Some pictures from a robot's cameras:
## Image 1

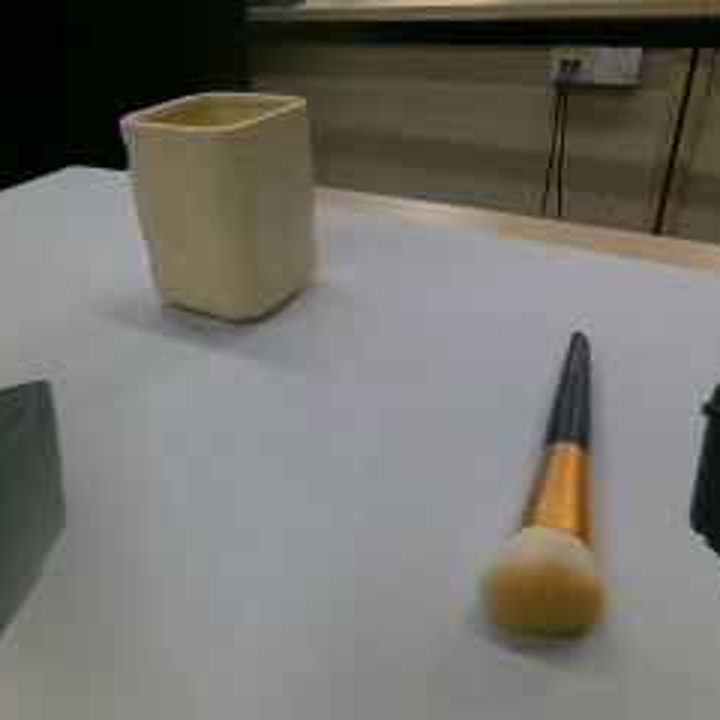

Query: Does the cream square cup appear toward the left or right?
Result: left
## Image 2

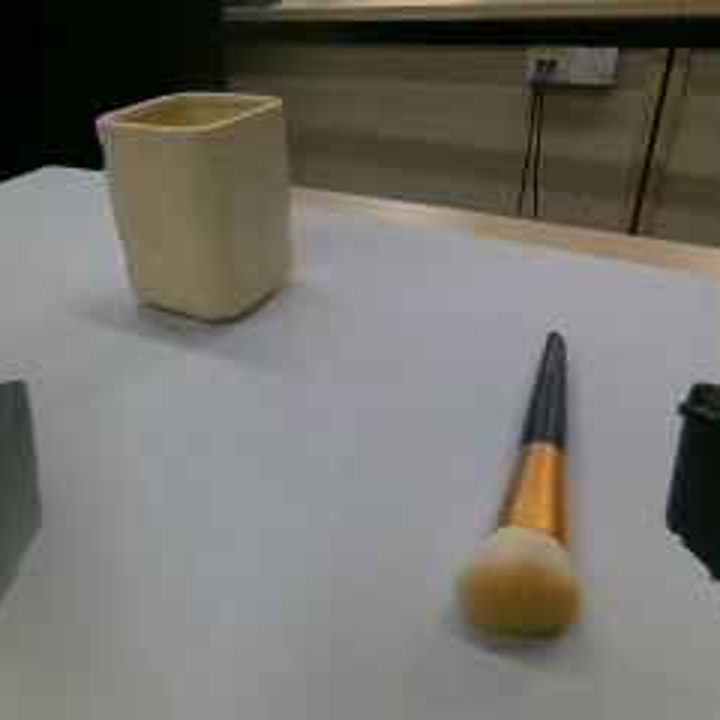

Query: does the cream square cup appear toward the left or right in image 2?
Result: left
